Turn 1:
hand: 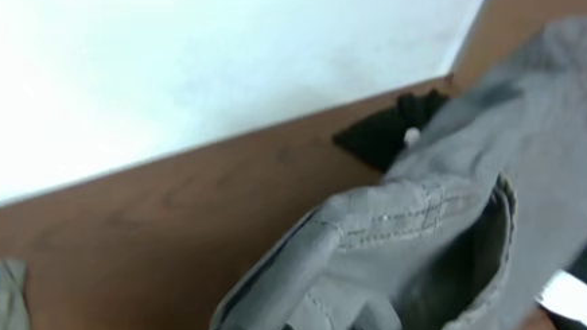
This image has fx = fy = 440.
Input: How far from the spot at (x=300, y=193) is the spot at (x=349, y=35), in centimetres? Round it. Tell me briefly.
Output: My estimate is 32 cm.
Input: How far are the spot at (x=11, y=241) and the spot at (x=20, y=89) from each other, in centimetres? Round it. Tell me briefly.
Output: The distance is about 24 cm.
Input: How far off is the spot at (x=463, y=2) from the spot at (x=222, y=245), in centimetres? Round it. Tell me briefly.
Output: Estimated: 76 cm.
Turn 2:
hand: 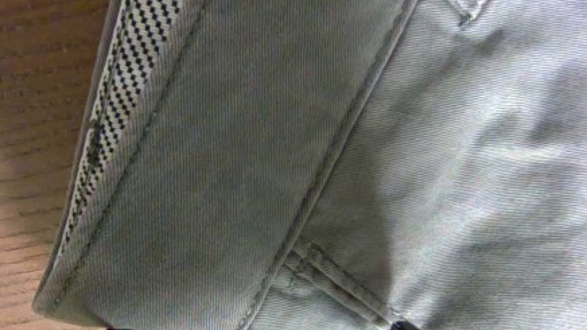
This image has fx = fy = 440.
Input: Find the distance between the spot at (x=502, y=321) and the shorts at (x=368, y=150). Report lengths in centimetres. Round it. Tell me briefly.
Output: Roughly 7 cm.
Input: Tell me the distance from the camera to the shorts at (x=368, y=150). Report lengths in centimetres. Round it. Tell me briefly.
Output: 11 cm from the camera.
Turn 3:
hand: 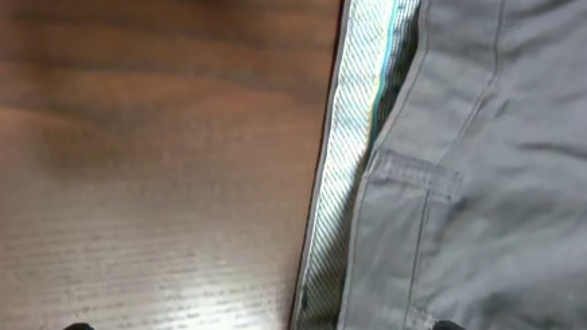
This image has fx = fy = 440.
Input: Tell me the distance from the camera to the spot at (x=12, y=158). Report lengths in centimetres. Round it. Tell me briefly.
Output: Depth: 16 cm.
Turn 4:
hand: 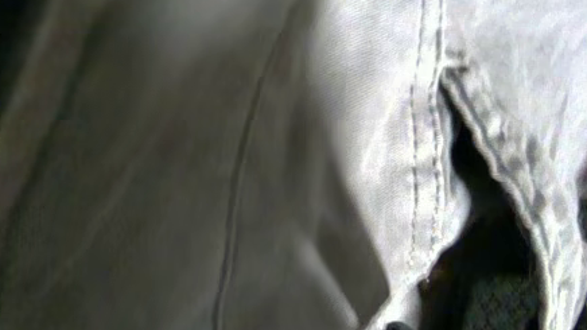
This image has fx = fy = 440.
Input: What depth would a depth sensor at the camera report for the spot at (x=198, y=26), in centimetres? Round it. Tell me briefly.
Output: It's about 9 cm away.
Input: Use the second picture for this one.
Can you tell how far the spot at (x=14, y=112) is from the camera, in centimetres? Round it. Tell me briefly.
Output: Maybe 9 cm.
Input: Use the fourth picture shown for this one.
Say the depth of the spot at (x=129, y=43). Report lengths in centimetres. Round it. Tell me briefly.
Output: It's roughly 8 cm from the lens.
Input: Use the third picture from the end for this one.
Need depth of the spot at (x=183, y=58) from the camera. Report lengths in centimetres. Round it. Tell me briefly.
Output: Somewhere near 9 cm.
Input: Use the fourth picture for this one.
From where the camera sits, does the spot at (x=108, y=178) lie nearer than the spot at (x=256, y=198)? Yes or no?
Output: Yes
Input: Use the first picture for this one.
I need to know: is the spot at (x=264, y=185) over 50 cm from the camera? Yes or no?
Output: Yes
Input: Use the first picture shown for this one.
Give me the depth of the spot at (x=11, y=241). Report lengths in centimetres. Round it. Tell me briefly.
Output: 63 cm, roughly.
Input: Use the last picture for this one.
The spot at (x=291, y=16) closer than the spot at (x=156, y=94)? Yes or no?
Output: No
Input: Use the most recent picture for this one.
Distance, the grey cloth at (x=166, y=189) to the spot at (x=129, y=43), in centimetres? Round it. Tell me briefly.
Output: They're about 3 cm apart.
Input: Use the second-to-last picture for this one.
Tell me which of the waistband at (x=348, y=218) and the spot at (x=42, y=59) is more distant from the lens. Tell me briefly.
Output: The waistband at (x=348, y=218) is farther.
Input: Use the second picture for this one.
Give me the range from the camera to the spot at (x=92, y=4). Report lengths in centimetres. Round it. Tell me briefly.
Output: The camera is 8 cm from the spot at (x=92, y=4).
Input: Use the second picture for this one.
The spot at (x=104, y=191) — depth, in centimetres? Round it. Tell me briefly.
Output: 10 cm from the camera.
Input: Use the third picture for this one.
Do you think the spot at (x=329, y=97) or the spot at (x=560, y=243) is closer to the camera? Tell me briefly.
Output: Should be the spot at (x=329, y=97).
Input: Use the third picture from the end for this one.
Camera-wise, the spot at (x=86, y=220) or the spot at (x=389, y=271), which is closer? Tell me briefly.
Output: The spot at (x=86, y=220), by the look of it.
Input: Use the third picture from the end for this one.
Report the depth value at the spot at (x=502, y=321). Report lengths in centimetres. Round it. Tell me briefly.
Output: That's 13 cm.
